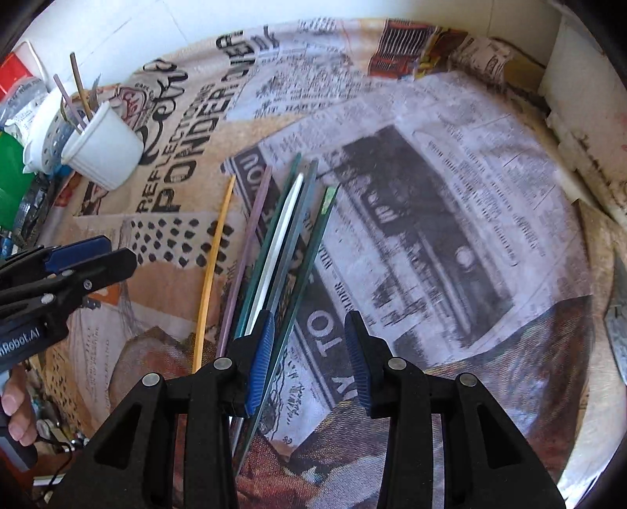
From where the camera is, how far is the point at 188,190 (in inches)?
7.65

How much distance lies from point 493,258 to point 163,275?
0.812ft

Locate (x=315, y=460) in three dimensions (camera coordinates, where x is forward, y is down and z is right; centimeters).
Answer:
(11.4, 12.8, 0.6)

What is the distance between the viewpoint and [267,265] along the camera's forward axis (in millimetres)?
151

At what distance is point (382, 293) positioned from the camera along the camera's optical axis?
0.455ft

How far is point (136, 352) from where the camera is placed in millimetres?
158

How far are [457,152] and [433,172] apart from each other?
0.119 feet

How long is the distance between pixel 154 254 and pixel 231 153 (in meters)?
0.113

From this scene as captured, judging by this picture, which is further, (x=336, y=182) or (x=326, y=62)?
(x=326, y=62)

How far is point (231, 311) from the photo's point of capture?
0.491 ft

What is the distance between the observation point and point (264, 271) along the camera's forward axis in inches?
5.93

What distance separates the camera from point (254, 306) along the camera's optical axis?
0.475 ft

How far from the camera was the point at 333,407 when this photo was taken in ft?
0.407

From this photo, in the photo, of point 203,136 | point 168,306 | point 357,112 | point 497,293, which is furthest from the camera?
point 203,136

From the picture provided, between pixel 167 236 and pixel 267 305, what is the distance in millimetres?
114

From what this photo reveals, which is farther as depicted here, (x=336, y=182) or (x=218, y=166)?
(x=218, y=166)

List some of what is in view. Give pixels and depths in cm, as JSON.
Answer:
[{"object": "yellow stick", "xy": [209, 280], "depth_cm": 16.0}]

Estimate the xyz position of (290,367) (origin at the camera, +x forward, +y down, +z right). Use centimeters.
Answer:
(13.6, 6.6, -0.9)
